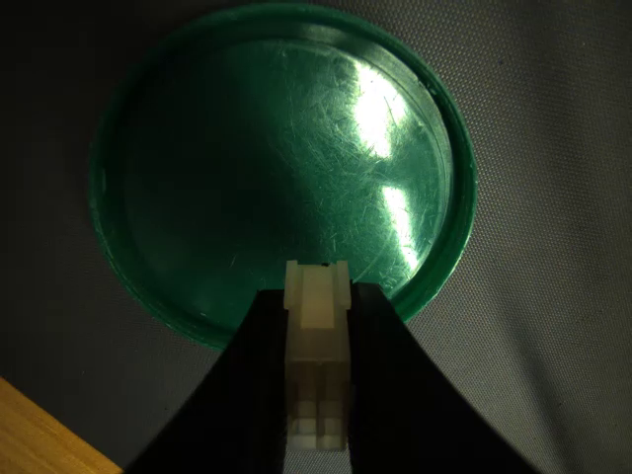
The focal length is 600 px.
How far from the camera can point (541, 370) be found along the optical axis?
0.602ft

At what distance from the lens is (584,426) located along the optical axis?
193mm

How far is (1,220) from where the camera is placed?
16.2 cm

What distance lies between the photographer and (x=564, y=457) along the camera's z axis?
0.661ft

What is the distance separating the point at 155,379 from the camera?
192 mm
